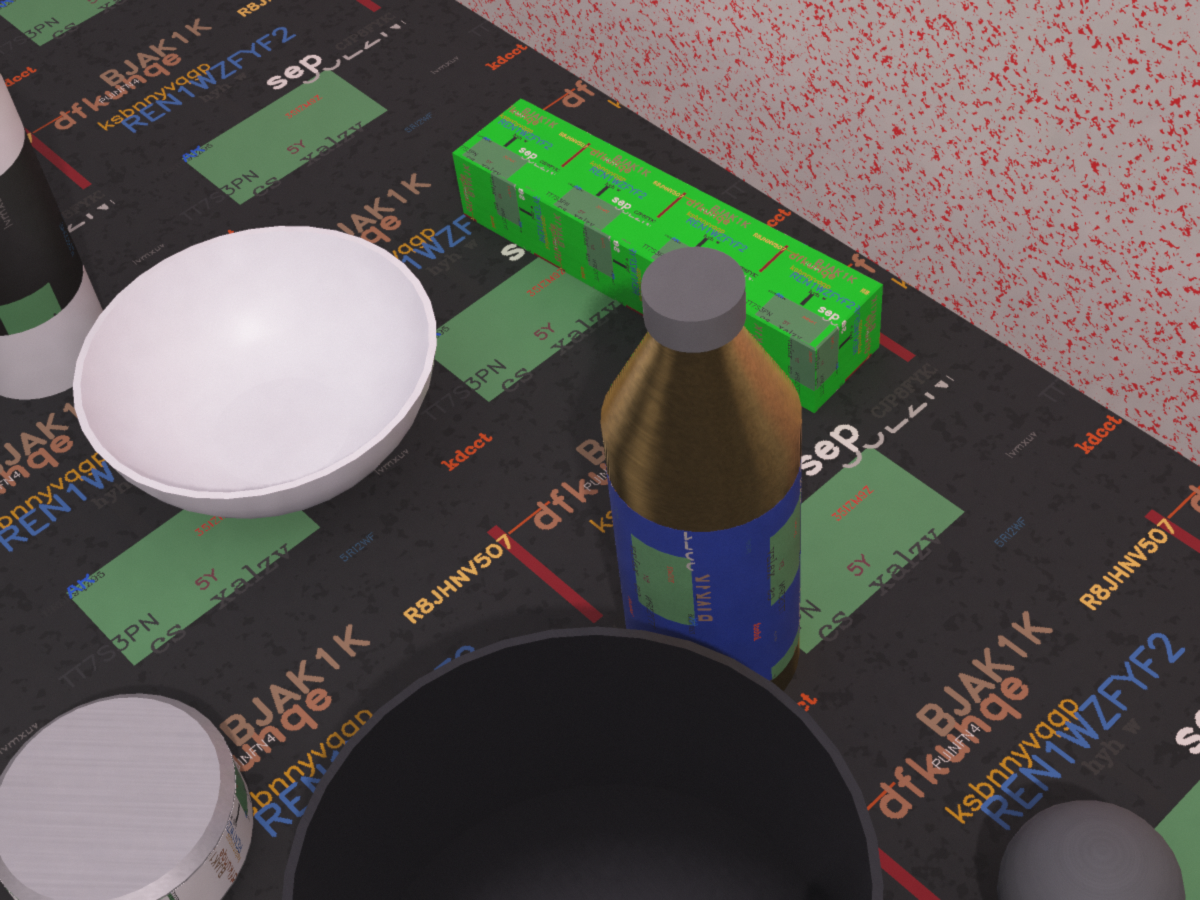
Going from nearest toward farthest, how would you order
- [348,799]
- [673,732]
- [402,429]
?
1. [348,799]
2. [673,732]
3. [402,429]

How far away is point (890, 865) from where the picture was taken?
59.8cm

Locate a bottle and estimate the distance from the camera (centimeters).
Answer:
(707, 471), 53.2 centimeters

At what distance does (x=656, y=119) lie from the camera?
1.07 metres

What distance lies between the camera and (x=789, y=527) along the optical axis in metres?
0.57

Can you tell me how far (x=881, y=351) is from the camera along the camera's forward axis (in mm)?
744

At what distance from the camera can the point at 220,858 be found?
1.951ft

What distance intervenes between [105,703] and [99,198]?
1.022 feet

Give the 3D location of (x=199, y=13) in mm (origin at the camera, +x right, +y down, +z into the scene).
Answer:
(-210, -229, 931)

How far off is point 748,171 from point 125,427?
1.457ft

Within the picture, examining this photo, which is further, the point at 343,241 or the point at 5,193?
the point at 343,241

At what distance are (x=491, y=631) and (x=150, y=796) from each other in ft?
0.46

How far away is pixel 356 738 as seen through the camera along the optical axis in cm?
53.6

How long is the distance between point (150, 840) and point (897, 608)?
27.9 centimetres

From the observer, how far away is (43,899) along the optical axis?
1.897 ft

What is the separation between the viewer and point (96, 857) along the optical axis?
585 mm

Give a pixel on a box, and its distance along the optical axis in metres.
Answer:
[651, 215], 0.750 metres

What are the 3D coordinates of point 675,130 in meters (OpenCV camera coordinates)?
(0.045, -0.191, 1.062)
